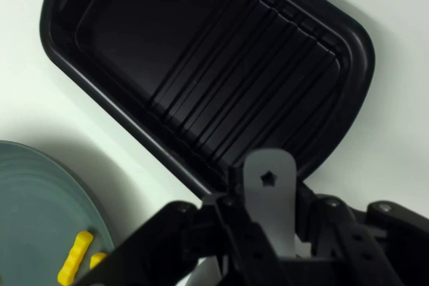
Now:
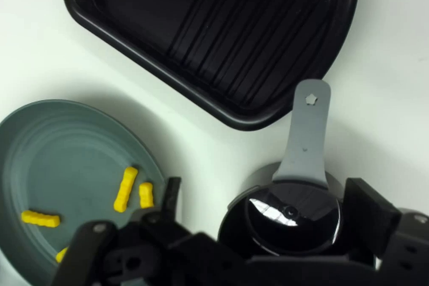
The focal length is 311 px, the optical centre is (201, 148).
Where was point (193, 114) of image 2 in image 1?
[167, 178]
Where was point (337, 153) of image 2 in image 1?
hidden
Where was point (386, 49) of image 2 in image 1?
[404, 135]
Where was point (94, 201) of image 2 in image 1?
[39, 266]
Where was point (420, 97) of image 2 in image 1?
out of view
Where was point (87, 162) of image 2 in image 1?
[38, 217]
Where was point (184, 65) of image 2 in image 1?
[165, 121]
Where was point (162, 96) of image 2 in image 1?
[135, 153]
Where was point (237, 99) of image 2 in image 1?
[221, 168]
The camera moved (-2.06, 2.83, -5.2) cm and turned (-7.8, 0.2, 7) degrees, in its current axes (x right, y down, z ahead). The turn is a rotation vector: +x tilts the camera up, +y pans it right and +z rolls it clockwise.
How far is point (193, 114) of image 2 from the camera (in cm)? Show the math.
Match in image 1: (167, 178)
Lens distortion: small
With the camera's turn undone = (167, 178) rotated by (7.8, -0.2, -7) degrees = (167, 140)
Disparity in x = 167 - 193 = -26 px
Pixels from centre = 167 - 201 = -34 px
Depth = (focal length * move right - pixels from centre * move ahead) / disparity = (311 * (-2.06) - (-34) * (-5.2)) / (-26) = (-640.66 - 176.8) / (-26) = -817.46 / (-26) = 31.4 cm
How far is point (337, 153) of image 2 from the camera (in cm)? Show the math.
Match in image 1: hidden, so can't triangulate
Estimated depth ≈ 29.1 cm
